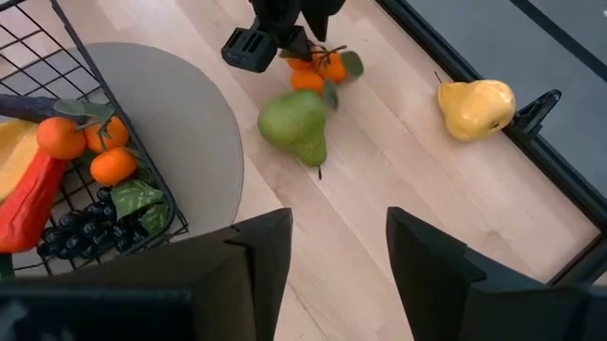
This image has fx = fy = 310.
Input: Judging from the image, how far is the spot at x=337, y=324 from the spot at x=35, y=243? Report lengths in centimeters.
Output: roughly 32.5 centimeters
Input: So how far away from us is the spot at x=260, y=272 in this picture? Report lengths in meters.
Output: roughly 0.069 meters
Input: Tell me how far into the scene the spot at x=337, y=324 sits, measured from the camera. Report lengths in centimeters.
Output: roughly 33.9 centimeters
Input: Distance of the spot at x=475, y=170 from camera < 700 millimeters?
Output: yes
